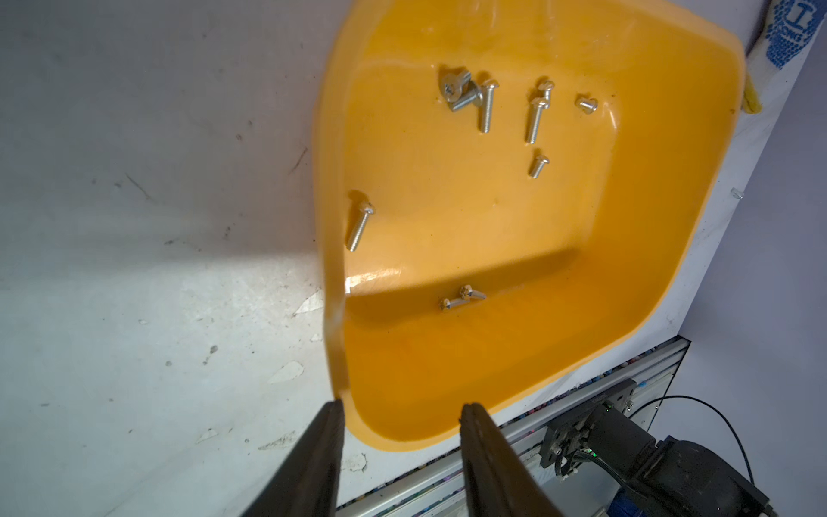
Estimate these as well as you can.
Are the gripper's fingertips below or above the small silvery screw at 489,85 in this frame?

below

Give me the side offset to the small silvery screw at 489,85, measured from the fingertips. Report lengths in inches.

right: 1.6 in

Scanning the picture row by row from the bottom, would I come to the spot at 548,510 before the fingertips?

yes

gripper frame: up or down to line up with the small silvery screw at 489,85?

up

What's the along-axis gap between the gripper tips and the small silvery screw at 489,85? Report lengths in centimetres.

~10.3 cm

